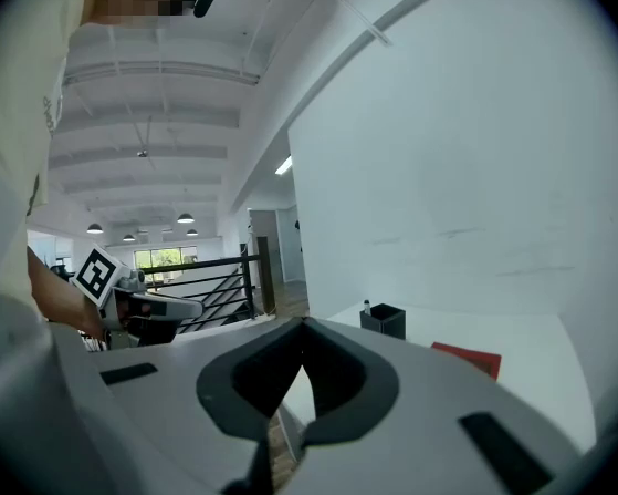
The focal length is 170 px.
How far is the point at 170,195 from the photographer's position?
399.3cm

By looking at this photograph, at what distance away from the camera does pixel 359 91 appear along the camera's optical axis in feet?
2.146

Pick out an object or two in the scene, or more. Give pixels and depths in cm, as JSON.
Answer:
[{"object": "holder", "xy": [384, 320], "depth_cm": 36.6}]

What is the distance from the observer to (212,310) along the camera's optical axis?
2.771 m

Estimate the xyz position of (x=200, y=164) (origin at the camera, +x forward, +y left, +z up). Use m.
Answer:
(3.563, 2.811, 2.144)

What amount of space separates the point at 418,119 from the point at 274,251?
424.3cm

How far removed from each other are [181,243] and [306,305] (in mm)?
3905

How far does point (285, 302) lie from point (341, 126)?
282.5 centimetres

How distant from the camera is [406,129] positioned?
534 millimetres

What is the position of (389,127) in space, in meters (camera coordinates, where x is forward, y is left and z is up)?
(0.590, -0.357, 0.514)

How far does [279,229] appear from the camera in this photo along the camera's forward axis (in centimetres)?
435.4

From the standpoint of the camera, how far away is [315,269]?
1147 mm

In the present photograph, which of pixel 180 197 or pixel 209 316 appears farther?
pixel 180 197

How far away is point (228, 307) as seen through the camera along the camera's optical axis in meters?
2.921

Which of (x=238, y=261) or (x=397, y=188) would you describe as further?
(x=238, y=261)

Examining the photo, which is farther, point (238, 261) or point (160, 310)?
point (238, 261)

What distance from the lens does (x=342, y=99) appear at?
29.81 inches

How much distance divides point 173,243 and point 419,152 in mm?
5407
